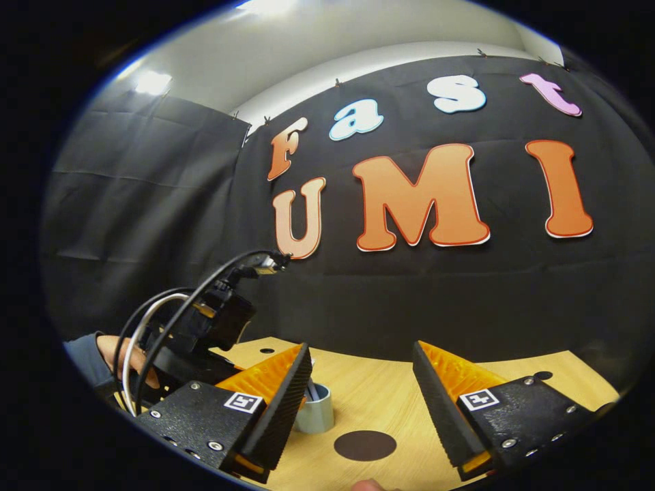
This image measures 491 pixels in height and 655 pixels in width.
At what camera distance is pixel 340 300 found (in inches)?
26.13

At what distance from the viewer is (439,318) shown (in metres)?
0.47

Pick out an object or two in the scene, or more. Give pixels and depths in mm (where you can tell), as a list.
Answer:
- cup [317,412]: 227 mm
- coaster [365,444]

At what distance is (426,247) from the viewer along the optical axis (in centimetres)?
50.9

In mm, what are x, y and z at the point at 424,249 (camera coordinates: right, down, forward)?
(246, 10, 513)

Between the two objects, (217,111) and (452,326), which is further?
(217,111)

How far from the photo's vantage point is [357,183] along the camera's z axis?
661mm

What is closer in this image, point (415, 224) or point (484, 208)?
point (484, 208)

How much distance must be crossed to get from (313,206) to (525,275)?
2.301 ft

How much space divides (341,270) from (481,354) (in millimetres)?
498

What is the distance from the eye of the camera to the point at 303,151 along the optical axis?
0.86 metres

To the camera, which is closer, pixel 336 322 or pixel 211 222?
pixel 336 322

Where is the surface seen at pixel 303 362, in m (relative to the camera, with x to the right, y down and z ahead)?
(-0.018, 0.085, 0.122)

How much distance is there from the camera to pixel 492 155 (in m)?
0.40

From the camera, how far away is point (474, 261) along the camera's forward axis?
427 millimetres

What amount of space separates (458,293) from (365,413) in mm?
377

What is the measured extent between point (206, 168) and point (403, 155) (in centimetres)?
100.0

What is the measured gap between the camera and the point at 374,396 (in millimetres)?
331
